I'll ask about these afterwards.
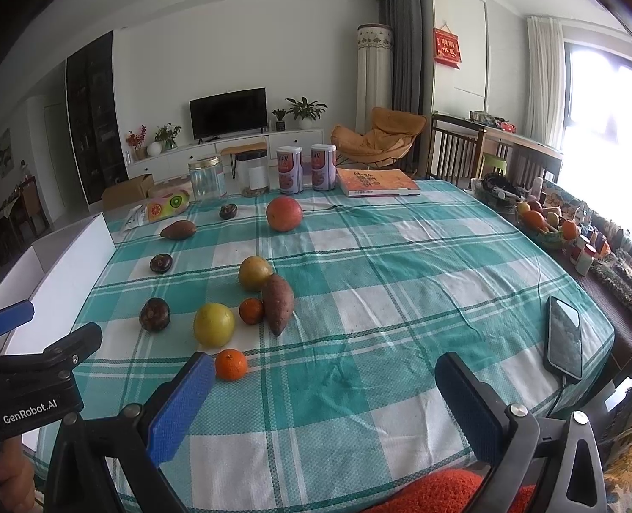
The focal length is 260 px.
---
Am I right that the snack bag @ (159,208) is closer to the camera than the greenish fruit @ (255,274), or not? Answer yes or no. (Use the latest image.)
No.

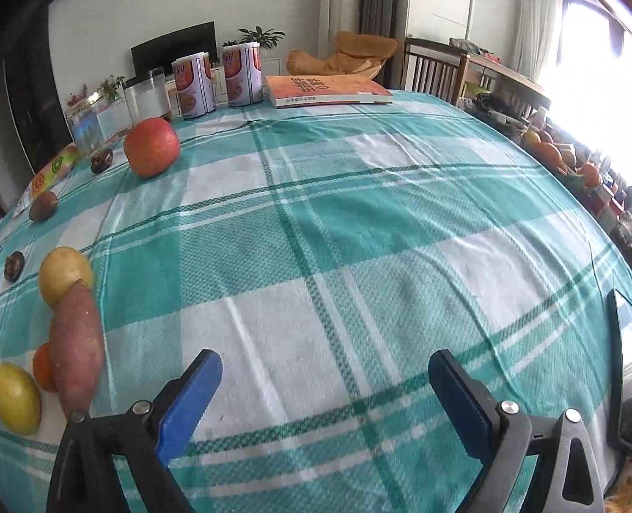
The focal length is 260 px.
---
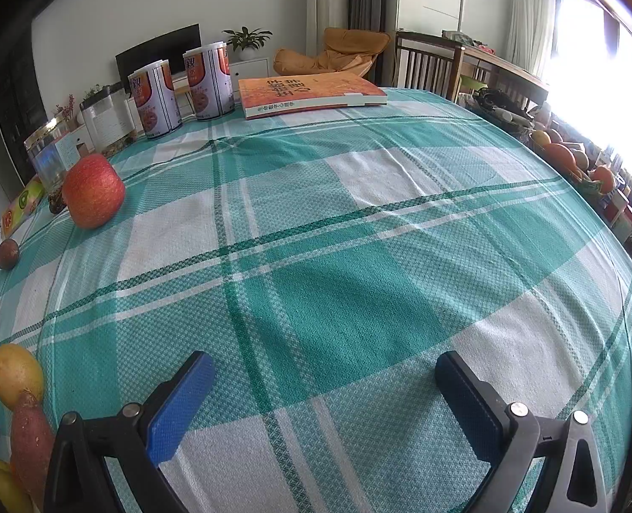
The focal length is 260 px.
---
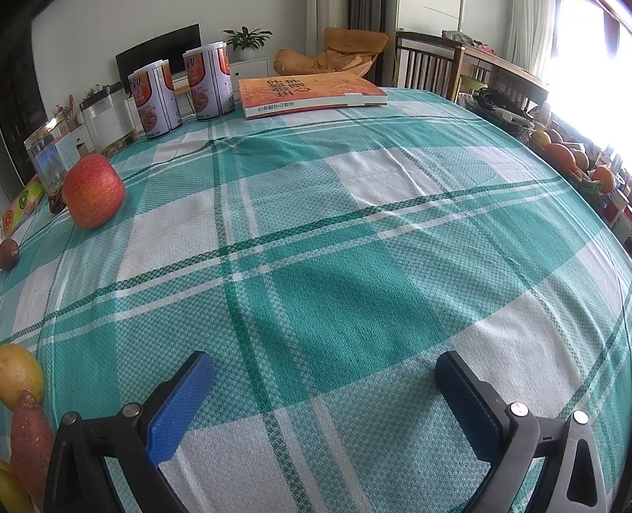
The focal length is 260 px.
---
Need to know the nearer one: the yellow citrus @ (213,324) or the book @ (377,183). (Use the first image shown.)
The yellow citrus.

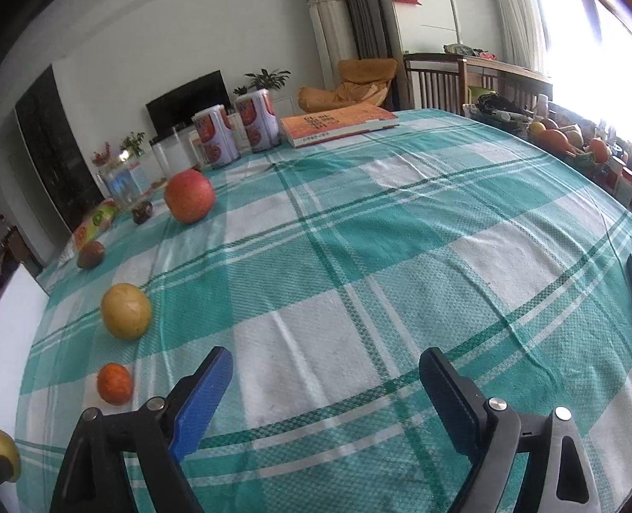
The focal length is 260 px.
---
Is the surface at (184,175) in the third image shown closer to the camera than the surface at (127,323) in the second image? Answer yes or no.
No.

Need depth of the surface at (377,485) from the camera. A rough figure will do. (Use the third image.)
7 cm.

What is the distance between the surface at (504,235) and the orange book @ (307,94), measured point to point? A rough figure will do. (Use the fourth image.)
29 cm.

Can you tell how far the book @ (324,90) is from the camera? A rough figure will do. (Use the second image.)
37 cm.

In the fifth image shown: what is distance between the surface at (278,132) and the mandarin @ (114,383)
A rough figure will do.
48 cm.

